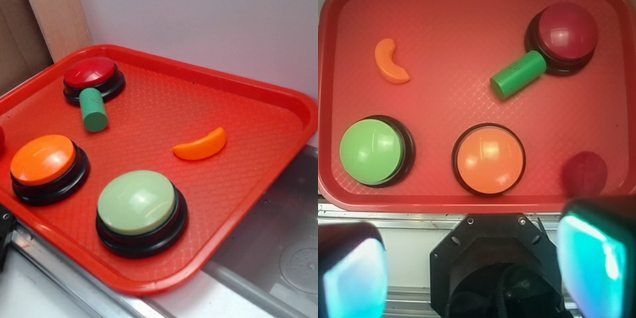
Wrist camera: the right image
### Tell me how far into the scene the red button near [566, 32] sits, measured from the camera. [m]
It's 0.263 metres away.

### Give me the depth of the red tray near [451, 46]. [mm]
Roughly 296 millimetres from the viewpoint.

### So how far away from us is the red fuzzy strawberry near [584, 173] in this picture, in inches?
9.9 inches.

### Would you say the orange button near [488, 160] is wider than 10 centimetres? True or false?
False

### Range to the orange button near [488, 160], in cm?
Approximately 25.2 centimetres.

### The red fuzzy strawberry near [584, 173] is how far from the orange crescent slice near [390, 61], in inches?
That's roughly 10.6 inches.

